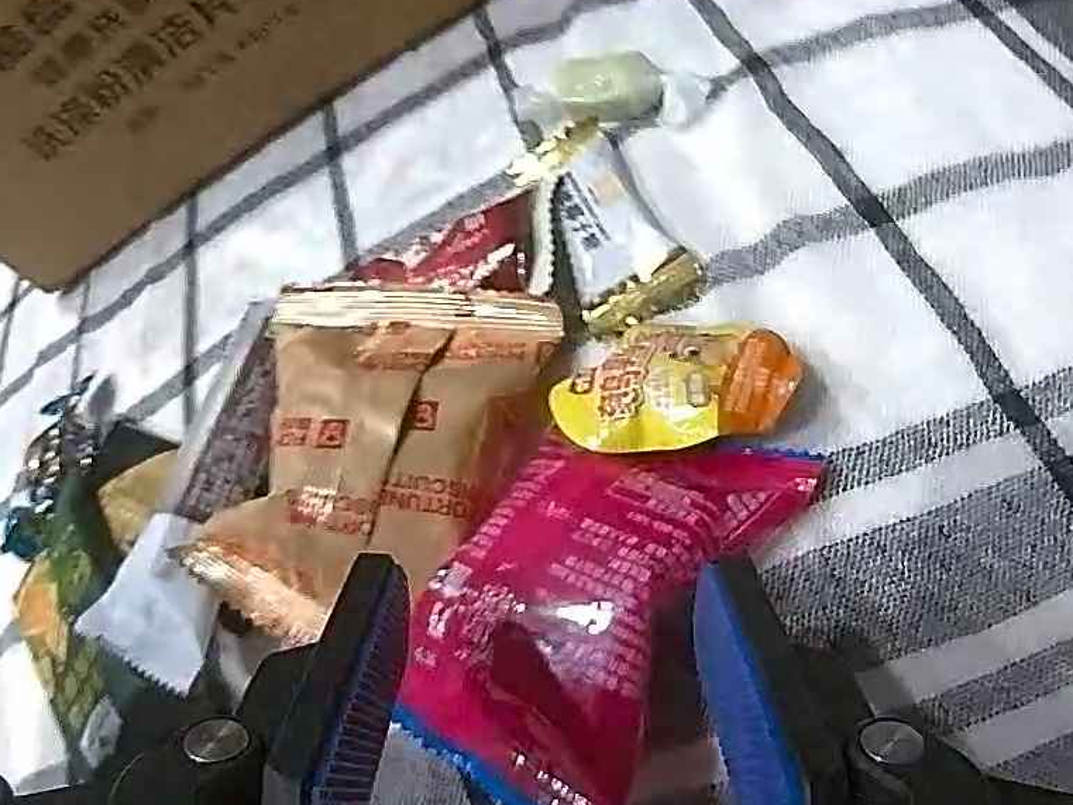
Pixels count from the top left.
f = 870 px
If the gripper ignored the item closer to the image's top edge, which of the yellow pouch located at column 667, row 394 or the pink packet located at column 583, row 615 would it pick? the pink packet
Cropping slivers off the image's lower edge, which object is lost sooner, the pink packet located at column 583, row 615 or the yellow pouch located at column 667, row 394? the pink packet
